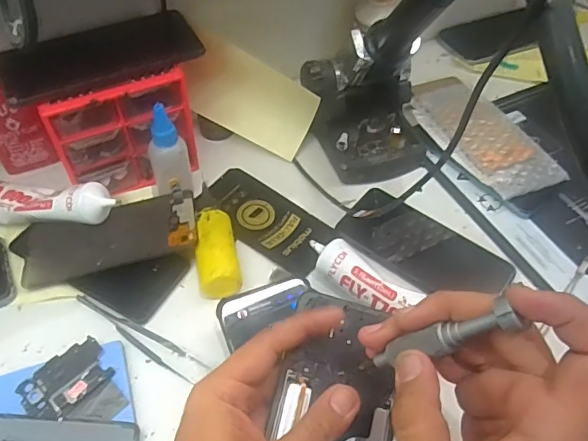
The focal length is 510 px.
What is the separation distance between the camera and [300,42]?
600mm

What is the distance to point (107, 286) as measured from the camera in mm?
440

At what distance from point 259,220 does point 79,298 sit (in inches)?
6.98

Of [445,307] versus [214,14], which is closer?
[445,307]

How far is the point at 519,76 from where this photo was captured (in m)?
0.67

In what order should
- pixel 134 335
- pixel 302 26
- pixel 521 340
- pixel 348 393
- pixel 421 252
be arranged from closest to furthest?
1. pixel 521 340
2. pixel 348 393
3. pixel 134 335
4. pixel 302 26
5. pixel 421 252

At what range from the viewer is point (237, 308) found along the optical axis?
0.40 metres

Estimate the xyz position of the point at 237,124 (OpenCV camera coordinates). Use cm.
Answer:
(-6.2, -10.5, 56.0)

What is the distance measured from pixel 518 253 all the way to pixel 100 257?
0.39 metres

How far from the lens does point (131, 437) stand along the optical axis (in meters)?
0.36

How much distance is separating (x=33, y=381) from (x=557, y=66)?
403 mm

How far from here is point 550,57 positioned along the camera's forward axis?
254 millimetres

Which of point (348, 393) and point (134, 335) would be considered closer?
point (348, 393)

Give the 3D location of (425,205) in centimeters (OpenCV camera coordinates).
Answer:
(13.4, -1.6, 51.9)

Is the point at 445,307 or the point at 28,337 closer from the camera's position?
the point at 445,307

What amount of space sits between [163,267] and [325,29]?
341 millimetres

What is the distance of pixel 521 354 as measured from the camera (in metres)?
0.23

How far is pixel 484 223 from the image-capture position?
0.51 meters

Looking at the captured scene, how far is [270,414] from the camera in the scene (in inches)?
11.92

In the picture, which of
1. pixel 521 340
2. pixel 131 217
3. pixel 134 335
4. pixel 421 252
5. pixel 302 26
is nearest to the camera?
pixel 521 340

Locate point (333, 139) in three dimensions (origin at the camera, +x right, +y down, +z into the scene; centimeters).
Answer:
(4.4, -9.0, 56.2)

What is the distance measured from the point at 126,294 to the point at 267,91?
9.63 inches

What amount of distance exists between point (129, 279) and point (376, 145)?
0.29 meters
